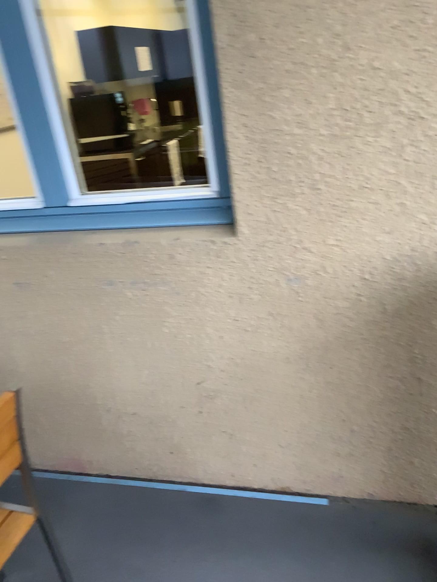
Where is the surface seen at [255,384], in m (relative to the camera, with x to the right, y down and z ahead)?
(0.12, 0.33, 1.60)

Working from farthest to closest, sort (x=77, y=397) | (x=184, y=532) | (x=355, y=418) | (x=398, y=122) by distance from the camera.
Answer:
(x=77, y=397)
(x=184, y=532)
(x=355, y=418)
(x=398, y=122)

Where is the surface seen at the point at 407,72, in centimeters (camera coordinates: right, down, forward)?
(44, -49, 111)

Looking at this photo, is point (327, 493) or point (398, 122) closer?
point (398, 122)

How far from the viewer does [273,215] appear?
4.39 ft

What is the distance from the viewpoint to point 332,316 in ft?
4.68

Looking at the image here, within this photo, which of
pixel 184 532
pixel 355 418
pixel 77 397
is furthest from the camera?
pixel 77 397

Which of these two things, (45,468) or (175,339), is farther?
(45,468)

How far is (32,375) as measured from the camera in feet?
6.06

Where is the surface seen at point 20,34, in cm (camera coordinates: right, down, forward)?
(-59, -75, 145)

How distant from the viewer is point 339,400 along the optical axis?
1.55 m

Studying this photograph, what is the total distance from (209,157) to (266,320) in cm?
54

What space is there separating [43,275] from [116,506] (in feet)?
2.96

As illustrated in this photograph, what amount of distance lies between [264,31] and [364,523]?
1.52 meters

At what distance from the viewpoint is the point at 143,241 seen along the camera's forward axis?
1.48m

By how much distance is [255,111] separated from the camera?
1234mm

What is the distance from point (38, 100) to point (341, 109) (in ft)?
3.12

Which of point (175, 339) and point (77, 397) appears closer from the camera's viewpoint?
point (175, 339)

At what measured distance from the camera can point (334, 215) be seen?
1.30 metres

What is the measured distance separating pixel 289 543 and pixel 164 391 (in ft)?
2.13

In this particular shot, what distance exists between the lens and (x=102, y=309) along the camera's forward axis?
163cm

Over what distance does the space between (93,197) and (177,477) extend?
3.62 ft

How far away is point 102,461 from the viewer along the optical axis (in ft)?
6.39
